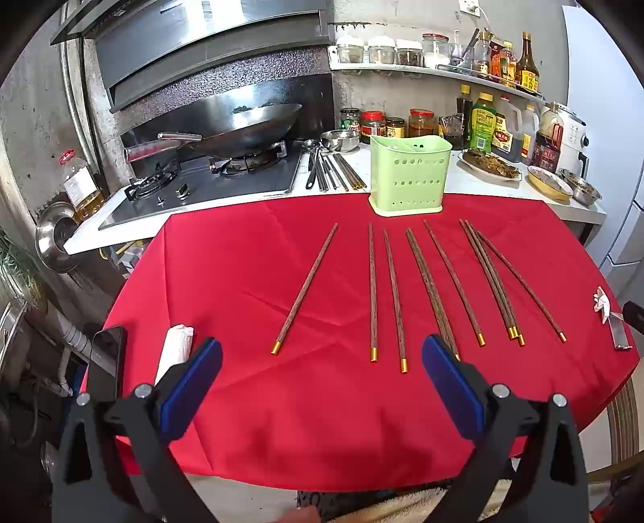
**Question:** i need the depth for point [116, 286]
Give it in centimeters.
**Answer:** 87.1 cm

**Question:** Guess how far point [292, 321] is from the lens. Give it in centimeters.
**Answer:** 30.2 cm

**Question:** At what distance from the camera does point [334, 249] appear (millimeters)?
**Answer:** 389 mm

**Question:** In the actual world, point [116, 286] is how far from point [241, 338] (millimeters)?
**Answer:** 1042 mm

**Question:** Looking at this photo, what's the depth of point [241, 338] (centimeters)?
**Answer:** 29.0 cm

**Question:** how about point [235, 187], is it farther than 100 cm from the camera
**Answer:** no

